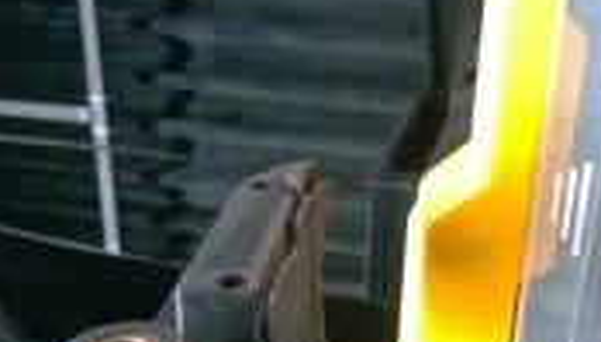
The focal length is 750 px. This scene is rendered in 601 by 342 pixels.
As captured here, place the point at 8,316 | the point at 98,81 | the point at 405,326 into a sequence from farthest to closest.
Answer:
the point at 98,81 > the point at 8,316 > the point at 405,326

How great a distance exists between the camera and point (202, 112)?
223.1 cm

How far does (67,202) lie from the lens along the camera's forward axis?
7.979ft

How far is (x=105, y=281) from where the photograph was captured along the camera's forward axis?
133.2 cm

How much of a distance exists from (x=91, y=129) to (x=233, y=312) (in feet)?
7.610

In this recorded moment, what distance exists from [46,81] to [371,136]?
3.215ft

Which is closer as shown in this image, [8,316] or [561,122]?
[561,122]

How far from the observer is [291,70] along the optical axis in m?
2.131

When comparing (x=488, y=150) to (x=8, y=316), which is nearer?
(x=488, y=150)

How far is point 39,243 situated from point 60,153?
3.497 ft

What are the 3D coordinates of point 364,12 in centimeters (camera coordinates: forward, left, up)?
(203.4, -17.8, 42.7)

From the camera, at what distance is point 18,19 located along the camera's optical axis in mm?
2302

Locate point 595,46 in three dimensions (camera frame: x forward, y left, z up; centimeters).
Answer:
(9.0, -3.7, 1.5)

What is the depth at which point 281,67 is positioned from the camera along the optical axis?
7.010 ft

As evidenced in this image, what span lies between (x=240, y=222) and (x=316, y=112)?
2056 millimetres

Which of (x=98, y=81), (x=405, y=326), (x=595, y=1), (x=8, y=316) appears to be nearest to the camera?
(x=595, y=1)

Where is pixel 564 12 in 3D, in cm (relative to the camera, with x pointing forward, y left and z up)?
(9.3, -3.4, 2.0)

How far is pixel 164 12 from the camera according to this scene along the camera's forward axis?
2168mm

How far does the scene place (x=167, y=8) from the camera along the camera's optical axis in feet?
7.110

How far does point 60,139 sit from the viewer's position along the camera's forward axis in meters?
2.363

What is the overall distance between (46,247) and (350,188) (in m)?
0.989

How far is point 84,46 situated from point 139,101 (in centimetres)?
22.1

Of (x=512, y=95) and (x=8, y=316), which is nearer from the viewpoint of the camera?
(x=512, y=95)
